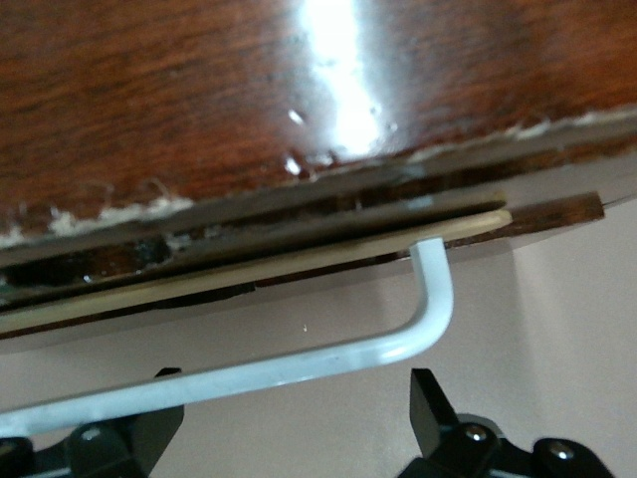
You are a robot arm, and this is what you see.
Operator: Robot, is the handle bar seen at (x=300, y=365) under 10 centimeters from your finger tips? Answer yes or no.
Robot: Yes.
